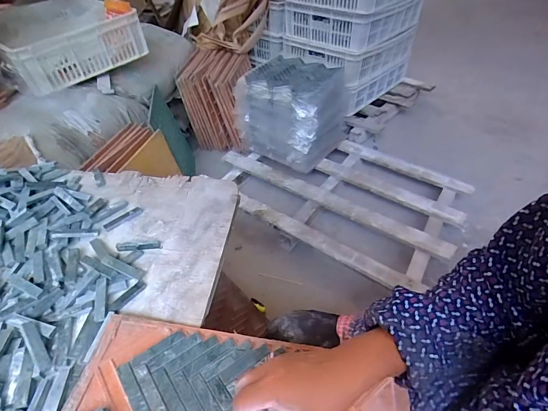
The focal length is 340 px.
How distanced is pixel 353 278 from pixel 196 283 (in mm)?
575

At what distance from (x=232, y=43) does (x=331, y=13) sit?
0.476 metres

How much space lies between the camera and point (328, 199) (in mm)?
1166

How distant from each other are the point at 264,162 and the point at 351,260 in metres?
0.556

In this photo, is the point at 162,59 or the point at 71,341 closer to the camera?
the point at 71,341

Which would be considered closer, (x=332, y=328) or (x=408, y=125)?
(x=332, y=328)

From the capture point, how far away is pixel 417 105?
1.794m

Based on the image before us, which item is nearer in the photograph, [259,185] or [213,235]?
[213,235]

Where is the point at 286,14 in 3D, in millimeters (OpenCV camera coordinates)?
(64, -910, 1618)

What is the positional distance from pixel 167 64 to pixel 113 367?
1.250 m

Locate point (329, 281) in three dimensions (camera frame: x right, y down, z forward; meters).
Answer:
(0.157, 0.213, 0.951)

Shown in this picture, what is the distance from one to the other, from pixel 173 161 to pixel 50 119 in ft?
1.098

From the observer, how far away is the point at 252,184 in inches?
48.08

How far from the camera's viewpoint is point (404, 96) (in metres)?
1.792

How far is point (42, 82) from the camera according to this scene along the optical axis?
0.948 m

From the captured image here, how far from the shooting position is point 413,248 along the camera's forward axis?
3.304 ft

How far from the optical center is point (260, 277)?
1014 millimetres

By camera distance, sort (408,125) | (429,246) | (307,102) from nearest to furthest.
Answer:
(429,246) → (307,102) → (408,125)

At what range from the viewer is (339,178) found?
4.145 feet

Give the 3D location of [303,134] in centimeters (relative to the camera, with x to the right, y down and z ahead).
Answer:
(10.5, -24.8, 119.4)

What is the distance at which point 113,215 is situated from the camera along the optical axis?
549 millimetres

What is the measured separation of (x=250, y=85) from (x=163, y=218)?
0.761 metres

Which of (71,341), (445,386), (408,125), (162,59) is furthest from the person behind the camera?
(408,125)
